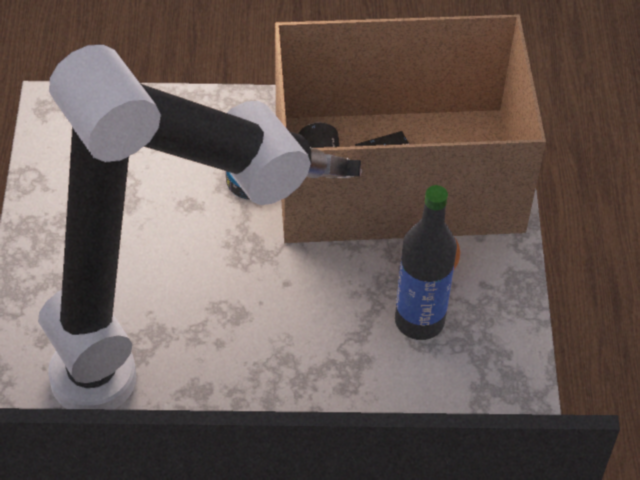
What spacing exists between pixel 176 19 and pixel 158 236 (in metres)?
1.39

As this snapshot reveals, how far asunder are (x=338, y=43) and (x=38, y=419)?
33.15 inches

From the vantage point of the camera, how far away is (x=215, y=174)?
2431mm

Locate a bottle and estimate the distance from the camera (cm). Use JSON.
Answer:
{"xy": [426, 271], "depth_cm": 211.0}

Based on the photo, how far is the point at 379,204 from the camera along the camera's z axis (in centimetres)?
229.0

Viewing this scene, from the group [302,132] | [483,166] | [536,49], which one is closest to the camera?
[483,166]

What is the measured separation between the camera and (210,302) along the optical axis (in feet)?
7.49

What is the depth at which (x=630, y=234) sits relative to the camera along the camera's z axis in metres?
3.28

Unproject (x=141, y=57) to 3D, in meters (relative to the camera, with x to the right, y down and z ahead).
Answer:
(-0.420, -0.430, 3.564)

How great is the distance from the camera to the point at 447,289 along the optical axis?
2.17 m

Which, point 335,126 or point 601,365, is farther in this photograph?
point 601,365

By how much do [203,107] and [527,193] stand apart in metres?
0.63

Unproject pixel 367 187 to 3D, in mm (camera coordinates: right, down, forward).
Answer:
(71, -78, 2255)

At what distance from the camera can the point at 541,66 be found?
140.78 inches

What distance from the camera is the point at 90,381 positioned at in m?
2.10

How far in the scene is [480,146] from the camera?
2.20 m

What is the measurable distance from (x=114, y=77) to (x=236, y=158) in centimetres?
23.4

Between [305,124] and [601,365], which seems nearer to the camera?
[305,124]
